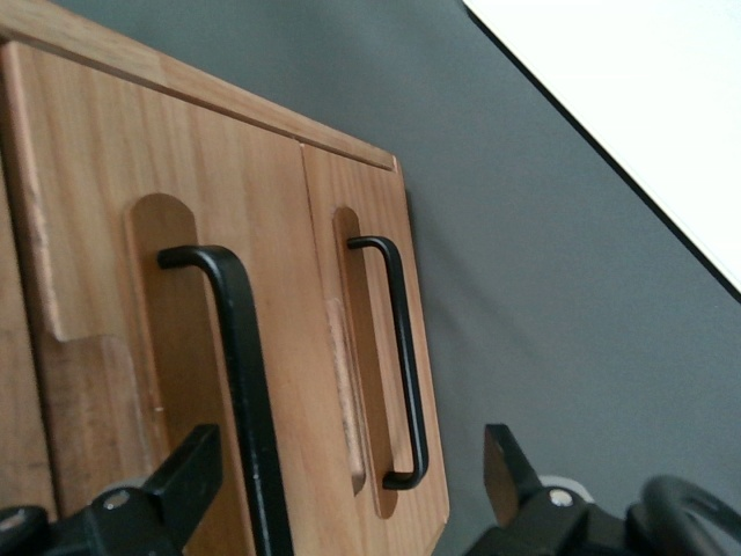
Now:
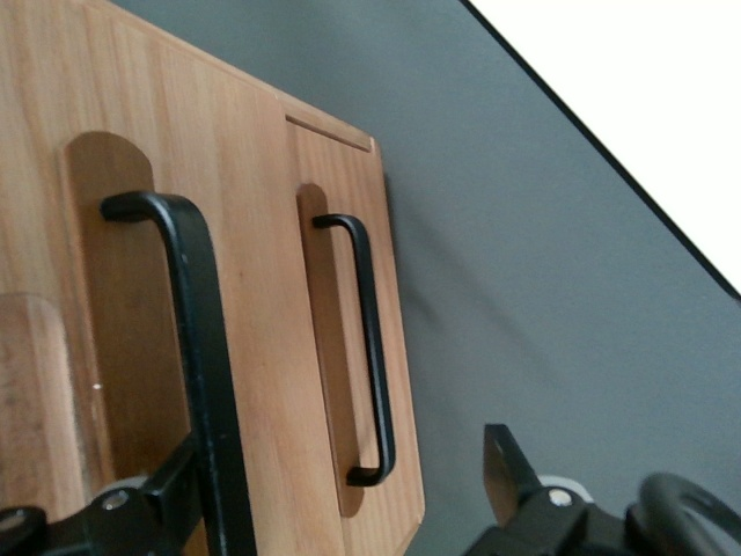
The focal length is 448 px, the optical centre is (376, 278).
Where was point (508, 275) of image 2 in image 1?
[527, 286]
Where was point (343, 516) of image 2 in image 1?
[380, 517]
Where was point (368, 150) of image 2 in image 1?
[391, 168]
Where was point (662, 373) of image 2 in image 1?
[676, 378]
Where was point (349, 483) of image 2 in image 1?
[385, 487]
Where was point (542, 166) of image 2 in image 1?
[558, 183]
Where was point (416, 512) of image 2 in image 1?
[442, 513]
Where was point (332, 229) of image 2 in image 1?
[365, 250]
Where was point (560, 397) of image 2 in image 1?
[579, 402]
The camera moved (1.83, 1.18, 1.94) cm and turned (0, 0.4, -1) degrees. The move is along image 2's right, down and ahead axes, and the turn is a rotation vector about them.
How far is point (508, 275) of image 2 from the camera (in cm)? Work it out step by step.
Same point in image 1: (527, 286)
Lens distortion: small
Without the rotation = (527, 286) rotated by (0, -0.4, 1) degrees = (523, 289)
Disparity in x = 523 − 508 = 15 px
Pixels from centre = 523 − 376 = 147 px
Depth = (focal length × move right − pixels from centre × move ahead) ÷ disparity = (448 × 1.83 − 147 × 1.94) ÷ 15 = (819.84 − 285.18) ÷ 15 = 534.66 ÷ 15 = 35.6 cm
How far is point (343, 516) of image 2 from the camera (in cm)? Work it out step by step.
Same point in image 1: (380, 517)
Lens distortion: small
Without the rotation = (380, 517) rotated by (0, -0.4, 1) degrees = (373, 517)
Disparity in x = 373 − 343 = 30 px
Pixels from centre = 373 − 376 = -3 px
Depth = (focal length × move right − pixels from centre × move ahead) ÷ disparity = (448 × 1.83 − (-3) × 1.94) ÷ 30 = (819.84 − (-5.82)) ÷ 30 = 825.66 ÷ 30 = 27.5 cm
